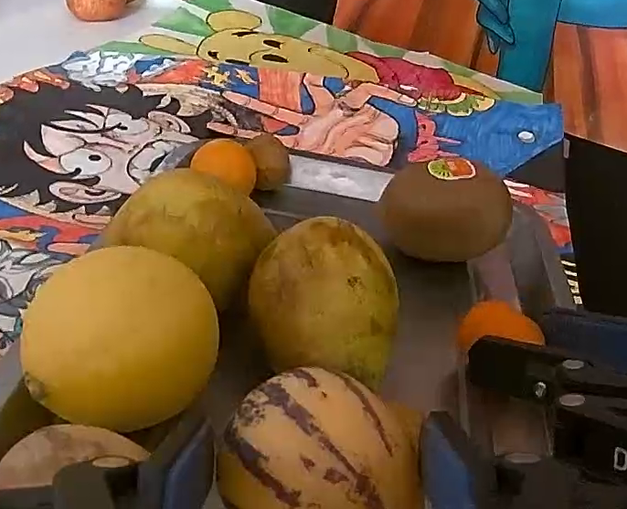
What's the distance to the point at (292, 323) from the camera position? 0.208 m
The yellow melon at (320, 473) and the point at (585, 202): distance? 0.881 m
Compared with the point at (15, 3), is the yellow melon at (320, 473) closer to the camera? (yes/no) Yes
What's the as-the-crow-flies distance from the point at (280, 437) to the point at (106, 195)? 0.216 m
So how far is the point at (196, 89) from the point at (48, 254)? 0.221 m
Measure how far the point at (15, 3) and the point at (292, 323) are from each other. 0.521 m
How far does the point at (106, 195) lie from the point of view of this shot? 0.320 m
